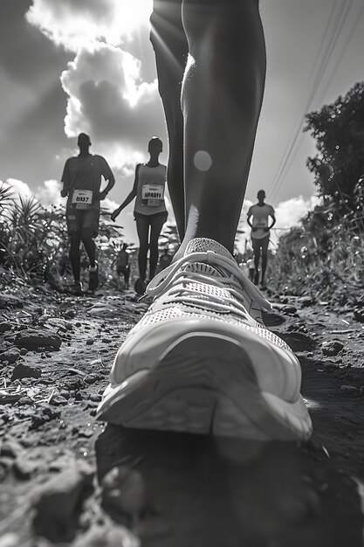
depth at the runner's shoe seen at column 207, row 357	27.6cm
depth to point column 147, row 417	28.3cm
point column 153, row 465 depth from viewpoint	27.3cm
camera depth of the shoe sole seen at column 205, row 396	27.5cm
